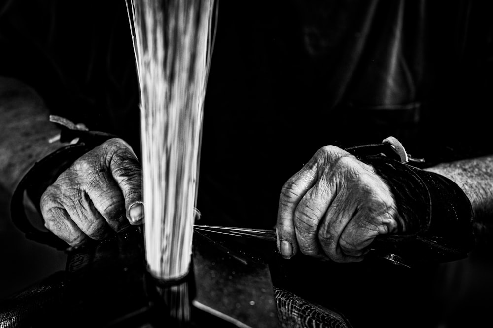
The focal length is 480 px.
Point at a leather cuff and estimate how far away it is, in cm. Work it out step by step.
Pixel: (51, 175)
Opposite edges: (21, 230), (79, 127)
Size in the image = √((79 - 21)² + (230 - 127)²) = 118 px
Actual size ≈ 10.5 cm
Distance from the camera = focal length × actual size / size in the image = 480 × 10.5 / 118 = 42.7 cm
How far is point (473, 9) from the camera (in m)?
0.482
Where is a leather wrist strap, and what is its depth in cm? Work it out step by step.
Pixel: (420, 210)
Opposite edges: (375, 144), (453, 260)
Size in the image = √((453 - 375)² + (260 - 144)²) = 140 px
Actual size ≈ 9.9 cm
Distance from the camera = focal length × actual size / size in the image = 480 × 9.9 / 140 = 33.9 cm
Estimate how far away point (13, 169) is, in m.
0.545
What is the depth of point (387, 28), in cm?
49.8
